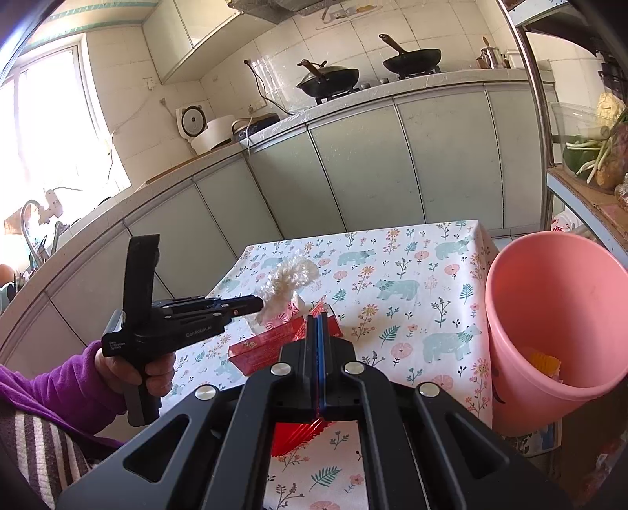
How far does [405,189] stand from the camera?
3.245 feet

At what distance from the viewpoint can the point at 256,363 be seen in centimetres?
27.4

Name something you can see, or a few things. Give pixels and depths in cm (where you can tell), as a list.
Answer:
- wrap [289,277]: 27.8 cm
- pink bin [557,326]

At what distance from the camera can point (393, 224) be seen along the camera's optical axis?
1.116 metres

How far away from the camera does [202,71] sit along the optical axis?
132.0 cm

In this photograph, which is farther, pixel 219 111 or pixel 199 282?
pixel 219 111

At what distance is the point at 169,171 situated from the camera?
0.774 metres

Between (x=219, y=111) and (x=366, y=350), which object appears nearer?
(x=366, y=350)

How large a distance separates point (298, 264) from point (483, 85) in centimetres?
100.1

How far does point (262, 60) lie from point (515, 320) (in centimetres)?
192.2

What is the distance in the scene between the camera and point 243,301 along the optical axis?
263 mm

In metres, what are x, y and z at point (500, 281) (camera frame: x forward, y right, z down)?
(0.219, 0.215, 0.026)

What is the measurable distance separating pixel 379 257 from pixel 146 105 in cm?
176.3

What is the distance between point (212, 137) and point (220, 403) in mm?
1555

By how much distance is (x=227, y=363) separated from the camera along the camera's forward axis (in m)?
0.311

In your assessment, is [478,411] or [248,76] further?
[248,76]

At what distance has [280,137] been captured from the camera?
3.400 feet

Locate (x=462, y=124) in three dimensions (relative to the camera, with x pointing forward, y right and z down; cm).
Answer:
(72.1, 58.7, -53.4)
